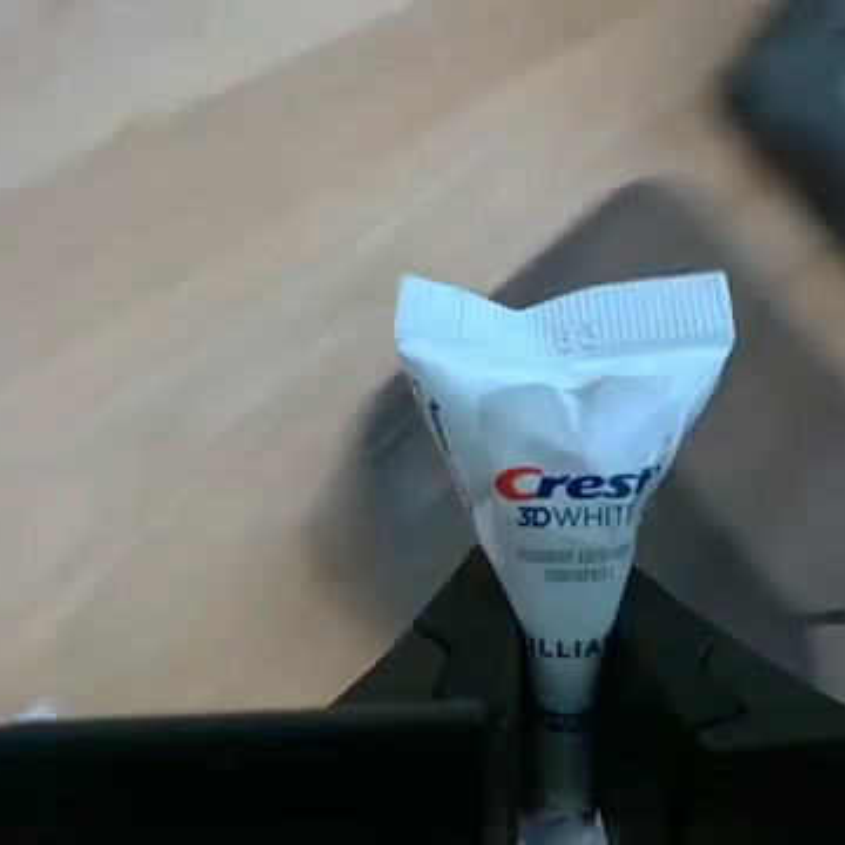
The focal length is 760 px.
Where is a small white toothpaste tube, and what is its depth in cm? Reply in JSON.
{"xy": [566, 386], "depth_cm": 7.7}
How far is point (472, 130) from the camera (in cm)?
29.6
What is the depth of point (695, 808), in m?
0.057
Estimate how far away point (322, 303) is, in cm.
25.0
